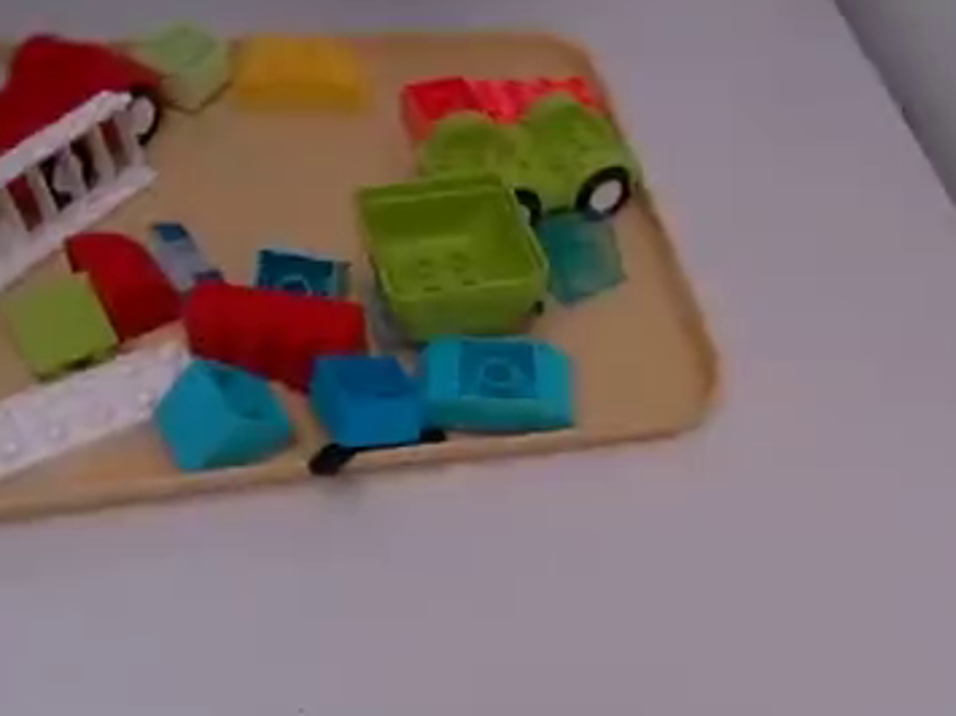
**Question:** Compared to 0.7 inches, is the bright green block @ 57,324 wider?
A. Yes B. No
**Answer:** A.

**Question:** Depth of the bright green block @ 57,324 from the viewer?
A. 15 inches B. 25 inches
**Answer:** A.

